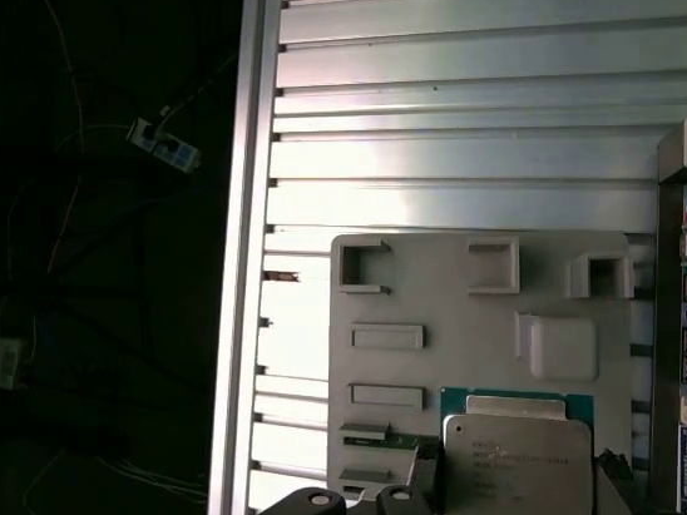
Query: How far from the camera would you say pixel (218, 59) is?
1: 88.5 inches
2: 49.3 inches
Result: 2
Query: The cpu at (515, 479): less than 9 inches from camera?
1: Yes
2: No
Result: 1
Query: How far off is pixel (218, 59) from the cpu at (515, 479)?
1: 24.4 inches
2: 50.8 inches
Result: 2
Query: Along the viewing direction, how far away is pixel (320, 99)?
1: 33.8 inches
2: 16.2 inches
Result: 2
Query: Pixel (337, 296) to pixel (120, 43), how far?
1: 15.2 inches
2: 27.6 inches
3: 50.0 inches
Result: 3
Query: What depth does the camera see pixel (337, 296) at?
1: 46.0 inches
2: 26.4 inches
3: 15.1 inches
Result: 3
